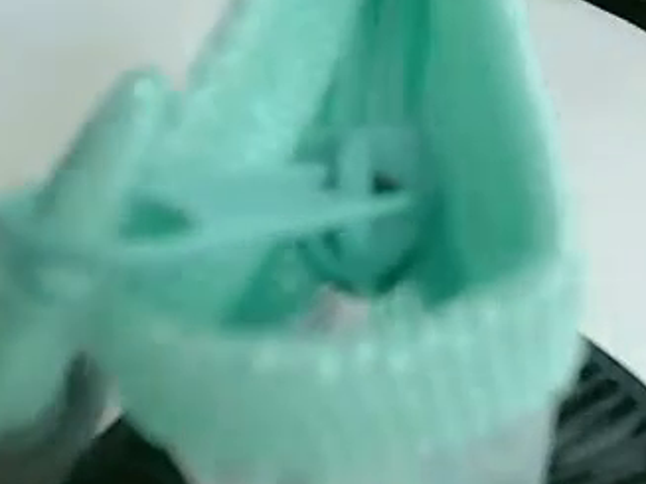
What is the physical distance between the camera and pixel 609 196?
0.363m

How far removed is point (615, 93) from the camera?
0.396 m

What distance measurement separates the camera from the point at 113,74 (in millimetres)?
346

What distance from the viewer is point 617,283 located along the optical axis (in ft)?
1.113

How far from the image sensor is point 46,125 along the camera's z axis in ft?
1.080

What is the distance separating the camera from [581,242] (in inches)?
13.58

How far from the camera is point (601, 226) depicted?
354mm

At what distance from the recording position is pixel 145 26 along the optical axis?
0.362 m

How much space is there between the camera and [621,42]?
16.39 inches
